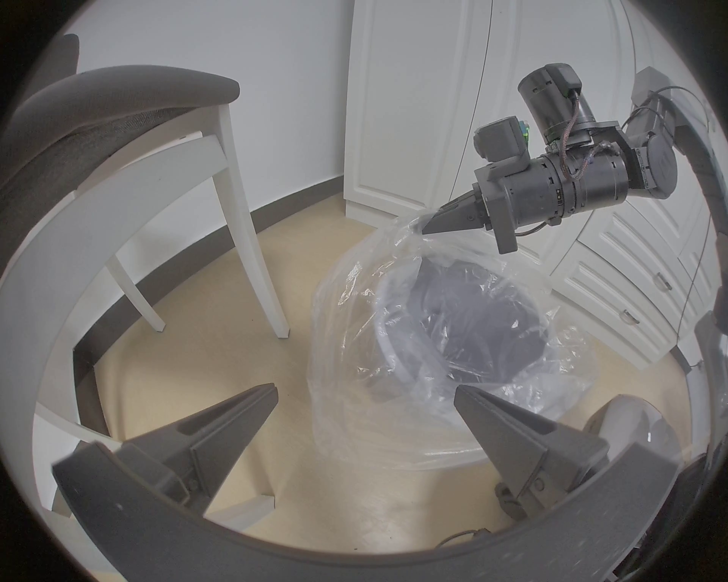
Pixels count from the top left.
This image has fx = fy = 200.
If you measured from the camera, would the point at <332, 179> or the point at <378, 190> be closer?
the point at <378, 190>

Determine the additional camera distance of the point at <304, 196> over the point at <280, 252>.
around 18.6 centimetres

Need depth of the point at <306, 250> from the camera.
around 64.6 centimetres

Which is the far one, the point at <349, 193> or the point at <457, 178>?
the point at <349, 193>

distance from the point at <457, 178> to the point at <378, 190>?
around 27.8 centimetres

